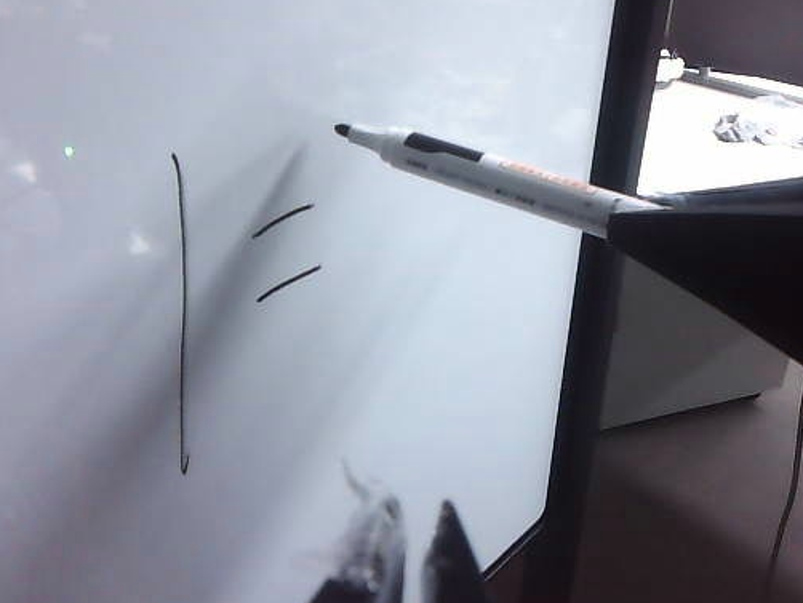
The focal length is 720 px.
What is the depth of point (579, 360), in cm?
51.6
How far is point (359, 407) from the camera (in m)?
0.35
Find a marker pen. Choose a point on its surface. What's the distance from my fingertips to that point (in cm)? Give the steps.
Where the fingertips would meet: pixel (414, 529), depth ≈ 9.5 cm
Marker pen: pixel (565, 200), depth ≈ 23.6 cm
Ahead = object depth - fingertip depth = 23.6 - 9.5 = 14.1 cm
Right of the fingertips ≈ 3.5 cm
Down from the fingertips ≈ -5.0 cm
Straight-line distance = √(ahead² + right² + down²) = √(14.1² + 3.5² + (-5.0)²) = 15.4 cm
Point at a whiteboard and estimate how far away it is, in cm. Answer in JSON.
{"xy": [207, 8], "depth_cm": 22.7}
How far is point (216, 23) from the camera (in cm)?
23.1
